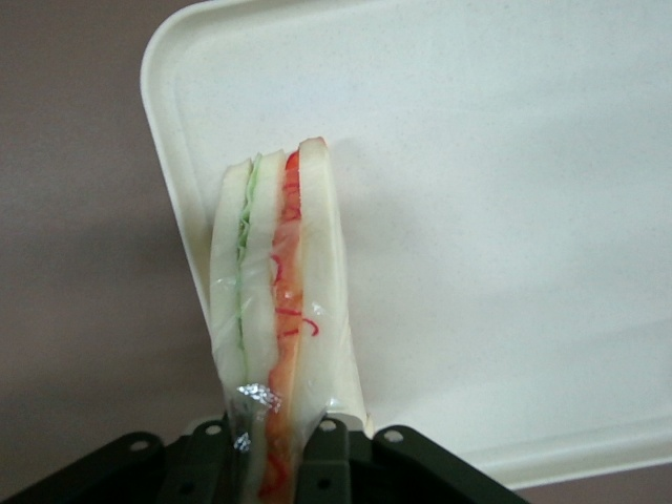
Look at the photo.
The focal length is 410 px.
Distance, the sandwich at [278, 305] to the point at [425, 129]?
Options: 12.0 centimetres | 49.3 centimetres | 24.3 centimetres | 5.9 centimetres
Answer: 12.0 centimetres
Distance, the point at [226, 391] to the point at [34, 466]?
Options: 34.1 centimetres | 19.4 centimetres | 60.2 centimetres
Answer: 19.4 centimetres
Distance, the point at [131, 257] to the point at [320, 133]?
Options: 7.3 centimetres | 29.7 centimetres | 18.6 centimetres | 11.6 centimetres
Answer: 11.6 centimetres
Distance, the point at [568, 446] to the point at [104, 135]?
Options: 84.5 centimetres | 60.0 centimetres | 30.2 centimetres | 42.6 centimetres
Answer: 30.2 centimetres
